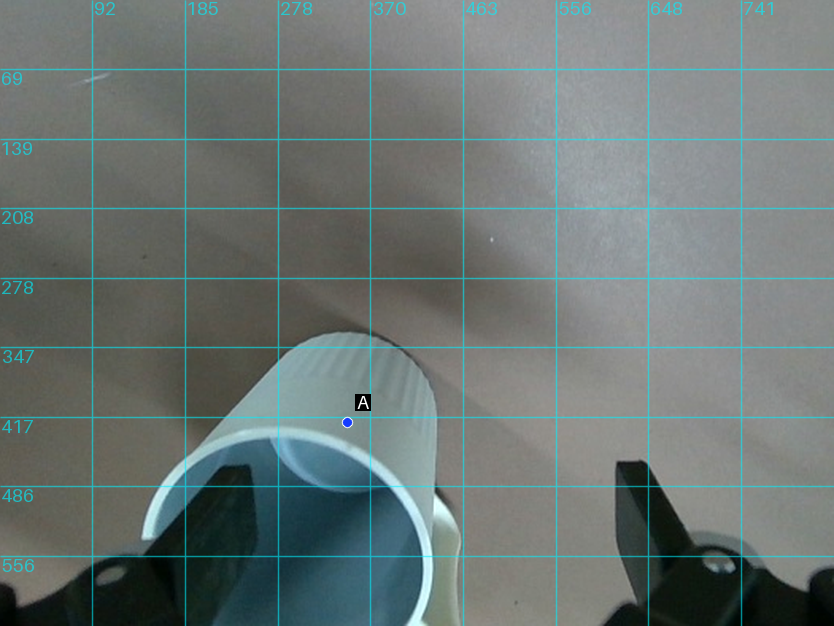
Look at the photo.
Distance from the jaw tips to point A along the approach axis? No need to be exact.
Roughly 2 centimetres.
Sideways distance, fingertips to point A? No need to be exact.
3 centimetres left.
